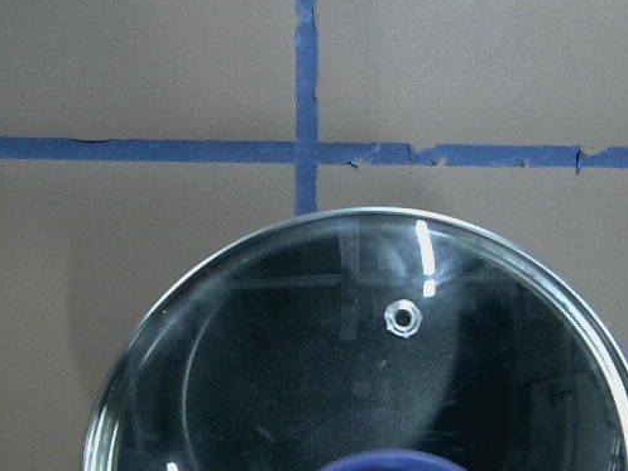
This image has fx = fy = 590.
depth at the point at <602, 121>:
10.5 inches
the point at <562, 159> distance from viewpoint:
10.5 inches
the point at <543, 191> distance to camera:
10.5 inches
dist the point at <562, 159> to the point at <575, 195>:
0.7 inches
